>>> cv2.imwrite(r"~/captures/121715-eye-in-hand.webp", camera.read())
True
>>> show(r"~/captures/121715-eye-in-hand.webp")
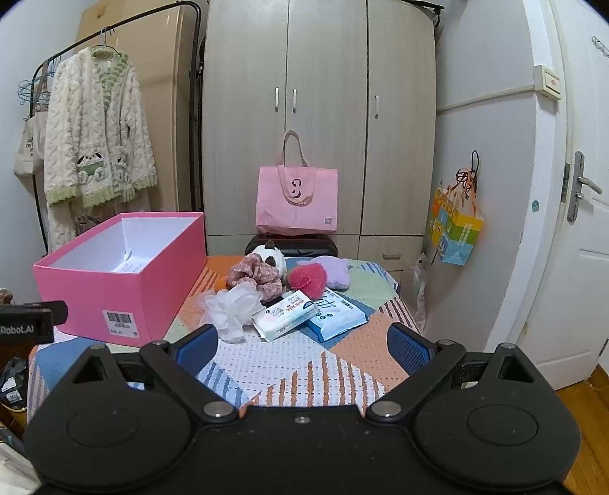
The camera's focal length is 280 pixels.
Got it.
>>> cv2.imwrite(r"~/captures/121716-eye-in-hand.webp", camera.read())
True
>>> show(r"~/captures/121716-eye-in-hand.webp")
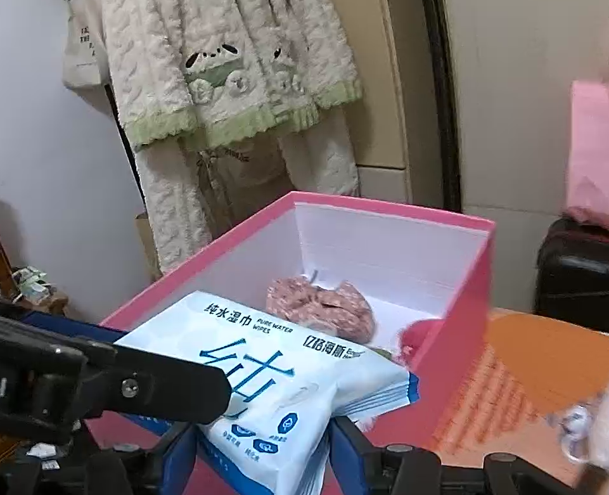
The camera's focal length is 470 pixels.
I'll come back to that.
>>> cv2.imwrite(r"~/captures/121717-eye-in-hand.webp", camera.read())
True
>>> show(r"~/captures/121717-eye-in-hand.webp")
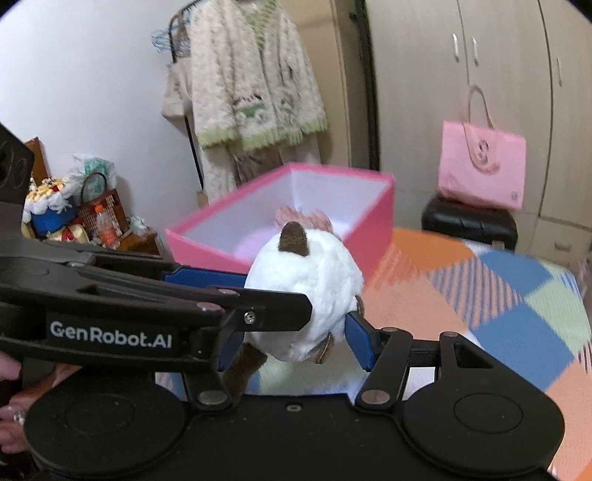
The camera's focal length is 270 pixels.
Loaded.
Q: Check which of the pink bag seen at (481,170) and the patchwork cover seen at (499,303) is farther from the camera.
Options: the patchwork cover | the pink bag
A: the pink bag
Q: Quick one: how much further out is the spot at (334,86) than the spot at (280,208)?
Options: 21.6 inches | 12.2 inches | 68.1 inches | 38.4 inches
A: 21.6 inches
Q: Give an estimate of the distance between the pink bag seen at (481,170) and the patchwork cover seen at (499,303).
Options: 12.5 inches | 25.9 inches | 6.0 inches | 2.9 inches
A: 25.9 inches
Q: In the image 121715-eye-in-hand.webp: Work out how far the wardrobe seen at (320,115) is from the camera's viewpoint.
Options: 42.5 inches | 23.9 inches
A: 42.5 inches
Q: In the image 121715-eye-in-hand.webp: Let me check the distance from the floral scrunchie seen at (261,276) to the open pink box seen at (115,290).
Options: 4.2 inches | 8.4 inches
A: 8.4 inches
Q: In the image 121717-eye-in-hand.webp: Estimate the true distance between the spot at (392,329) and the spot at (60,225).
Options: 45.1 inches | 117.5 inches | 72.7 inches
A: 45.1 inches
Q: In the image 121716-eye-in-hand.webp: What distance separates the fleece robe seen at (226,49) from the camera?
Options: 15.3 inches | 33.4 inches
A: 33.4 inches
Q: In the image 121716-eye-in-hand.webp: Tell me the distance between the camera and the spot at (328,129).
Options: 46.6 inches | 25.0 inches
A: 46.6 inches
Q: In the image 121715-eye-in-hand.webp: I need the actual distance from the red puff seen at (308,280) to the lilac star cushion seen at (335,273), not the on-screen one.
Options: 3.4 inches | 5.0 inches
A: 3.4 inches
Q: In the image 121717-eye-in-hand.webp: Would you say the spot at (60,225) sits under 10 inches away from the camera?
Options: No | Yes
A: No
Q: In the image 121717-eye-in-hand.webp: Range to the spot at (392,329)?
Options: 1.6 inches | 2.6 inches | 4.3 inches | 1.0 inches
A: 4.3 inches
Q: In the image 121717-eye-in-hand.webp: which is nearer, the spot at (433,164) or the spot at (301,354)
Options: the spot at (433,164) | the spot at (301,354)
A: the spot at (301,354)
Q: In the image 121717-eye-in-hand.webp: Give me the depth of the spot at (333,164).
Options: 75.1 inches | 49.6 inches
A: 49.6 inches
